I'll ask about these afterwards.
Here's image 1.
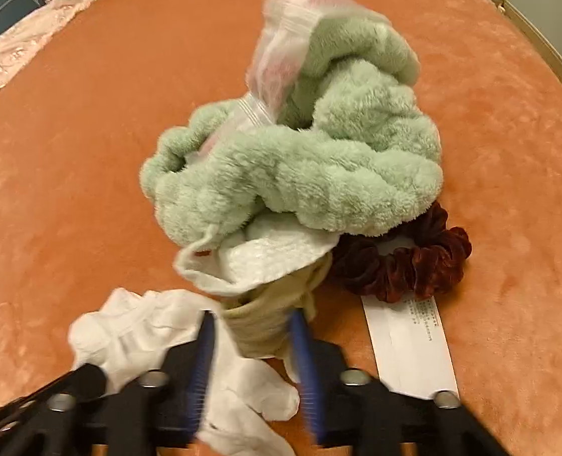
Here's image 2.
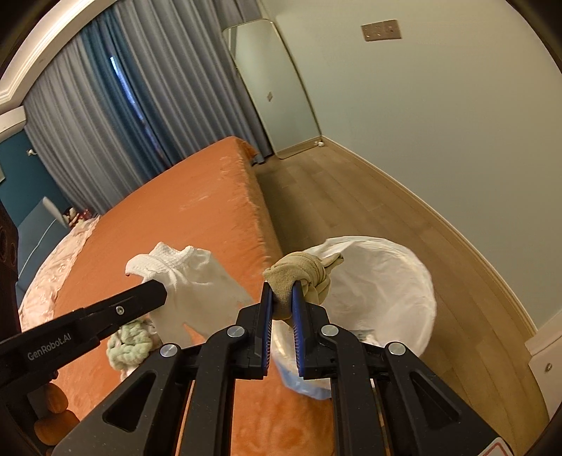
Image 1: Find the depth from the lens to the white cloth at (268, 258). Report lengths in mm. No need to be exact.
116mm

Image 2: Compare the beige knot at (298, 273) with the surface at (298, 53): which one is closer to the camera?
the beige knot at (298, 273)

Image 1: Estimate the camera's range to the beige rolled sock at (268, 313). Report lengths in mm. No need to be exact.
115mm

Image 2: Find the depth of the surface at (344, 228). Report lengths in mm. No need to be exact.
1118mm

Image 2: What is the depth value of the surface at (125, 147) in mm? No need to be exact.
1539mm

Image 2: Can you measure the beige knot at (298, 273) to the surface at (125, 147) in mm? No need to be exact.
2236mm

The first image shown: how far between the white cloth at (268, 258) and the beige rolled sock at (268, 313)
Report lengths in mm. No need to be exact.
21mm

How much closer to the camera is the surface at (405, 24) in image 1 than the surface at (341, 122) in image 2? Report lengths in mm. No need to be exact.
1154mm

